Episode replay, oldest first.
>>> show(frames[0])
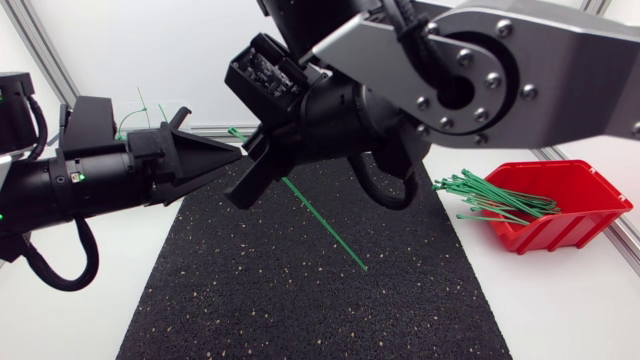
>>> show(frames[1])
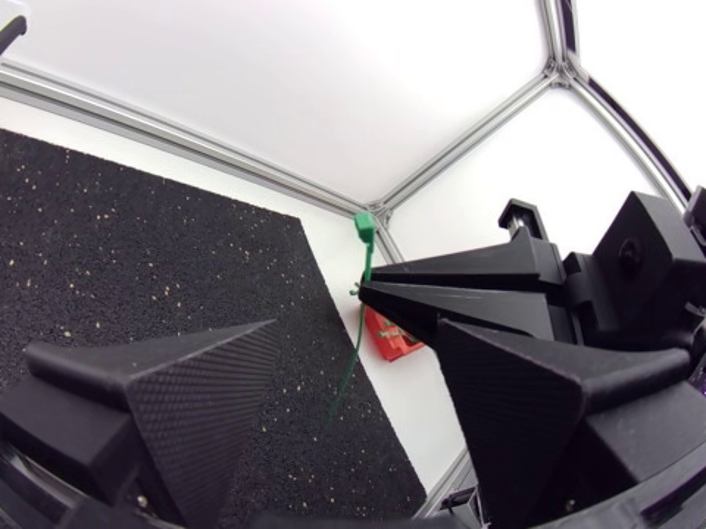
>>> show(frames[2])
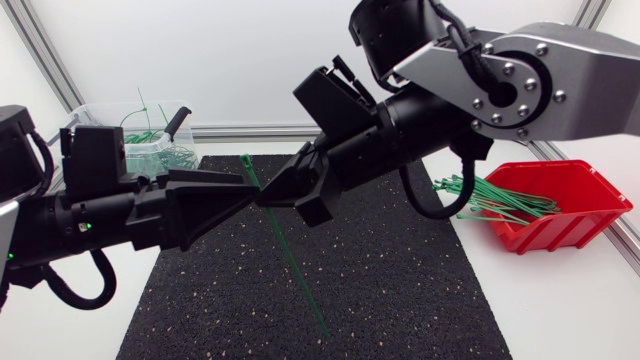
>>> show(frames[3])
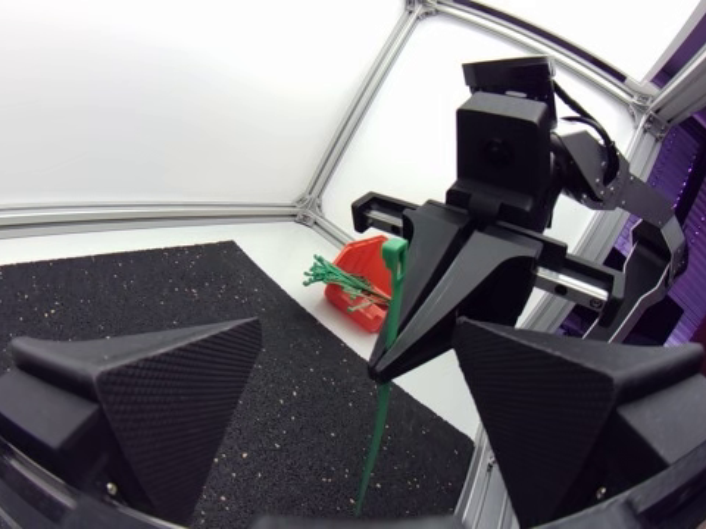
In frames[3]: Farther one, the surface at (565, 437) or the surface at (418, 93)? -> It would be the surface at (418, 93).
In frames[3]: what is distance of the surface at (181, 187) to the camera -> Roughly 0.606m from the viewpoint.
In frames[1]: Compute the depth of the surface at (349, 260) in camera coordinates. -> I'd estimate 0.775m.
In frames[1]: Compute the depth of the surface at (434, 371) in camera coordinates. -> 0.780m, roughly.
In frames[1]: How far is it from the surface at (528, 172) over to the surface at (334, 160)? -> roughly 0.513m
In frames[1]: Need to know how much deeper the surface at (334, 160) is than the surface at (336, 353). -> 0.237m.
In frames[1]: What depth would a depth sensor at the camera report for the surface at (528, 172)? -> Estimated at 0.777m.
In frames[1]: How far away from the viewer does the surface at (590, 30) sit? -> I'd say 0.464m.
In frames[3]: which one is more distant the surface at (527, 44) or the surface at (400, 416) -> The farther one is the surface at (527, 44).
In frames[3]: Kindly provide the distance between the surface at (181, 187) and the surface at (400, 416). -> My estimate is 0.586m.
